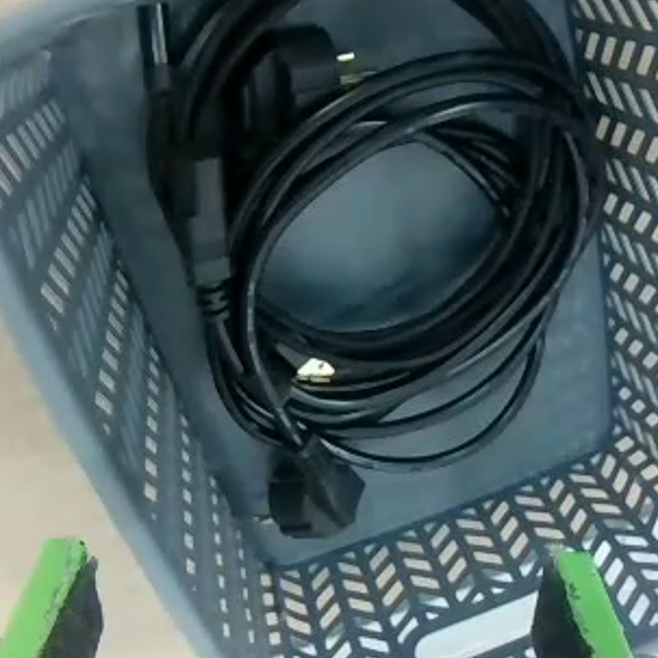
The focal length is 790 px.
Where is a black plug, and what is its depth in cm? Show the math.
Location: (315, 491)
Endpoints: (270, 487), (363, 487)
Apparent size = 363 − 270 = 93 px
Real size ≈ 4.1 cm
Distance = focal length × real size ÷ apparent size = 790 × 4.1 ÷ 93 = 34.8 cm
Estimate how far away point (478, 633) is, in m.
0.34
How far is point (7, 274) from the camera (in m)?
0.17
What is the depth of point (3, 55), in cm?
15.1
